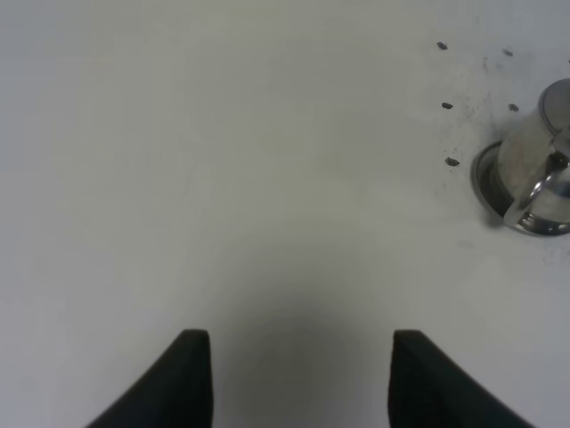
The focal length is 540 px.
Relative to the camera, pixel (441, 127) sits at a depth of 470 millimetres.
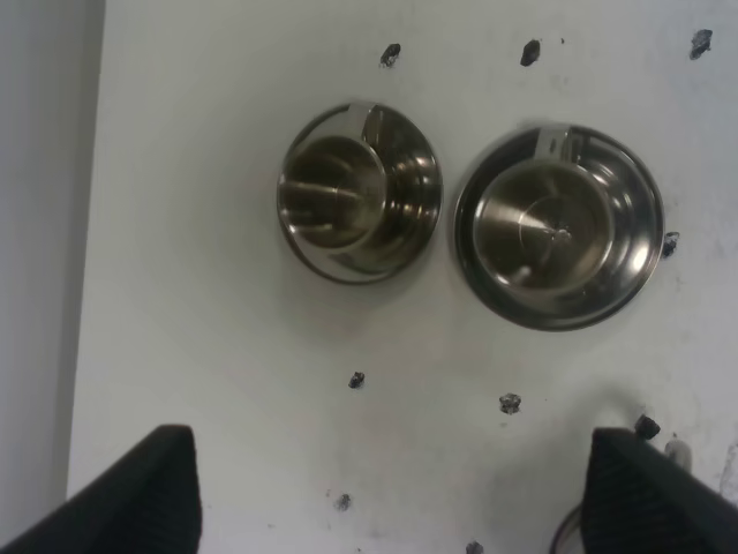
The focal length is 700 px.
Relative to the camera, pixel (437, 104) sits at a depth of 350 millimetres.
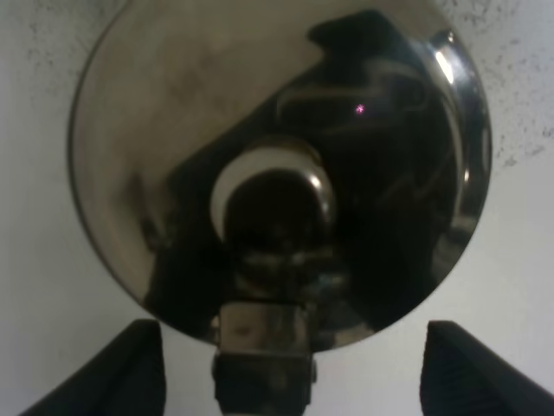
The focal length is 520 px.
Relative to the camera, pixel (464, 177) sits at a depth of 89 millimetres.
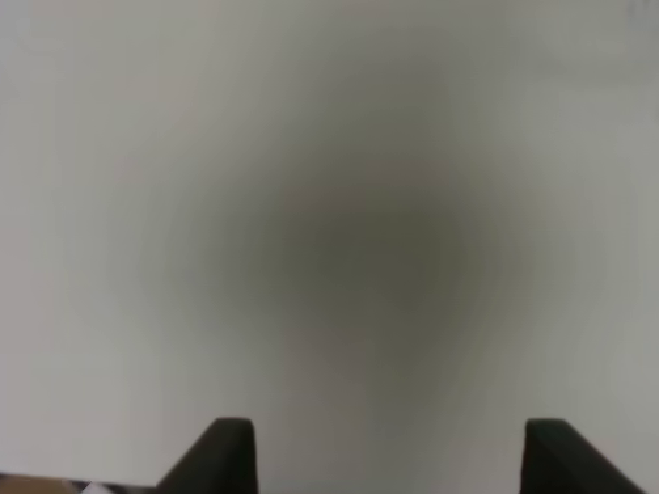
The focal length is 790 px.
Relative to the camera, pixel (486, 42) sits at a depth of 338 millimetres.
